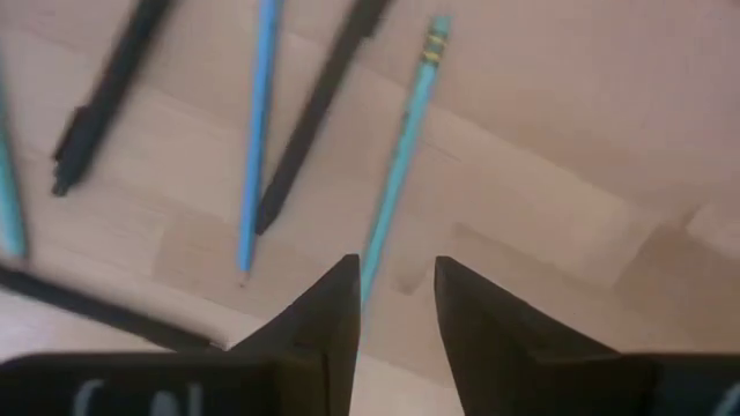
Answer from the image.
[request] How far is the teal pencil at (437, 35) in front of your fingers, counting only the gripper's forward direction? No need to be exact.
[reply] 8 cm.
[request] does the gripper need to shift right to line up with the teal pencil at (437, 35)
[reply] yes
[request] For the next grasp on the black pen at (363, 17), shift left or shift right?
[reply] It's left for the black pen at (363, 17).
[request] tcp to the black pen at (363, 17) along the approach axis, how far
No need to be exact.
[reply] 8 cm more.
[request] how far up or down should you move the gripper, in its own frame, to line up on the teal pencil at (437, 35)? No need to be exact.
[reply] It's 7 cm up.
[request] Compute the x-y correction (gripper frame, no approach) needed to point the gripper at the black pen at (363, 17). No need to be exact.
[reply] Move the gripper 1 cm left and 7 cm up.
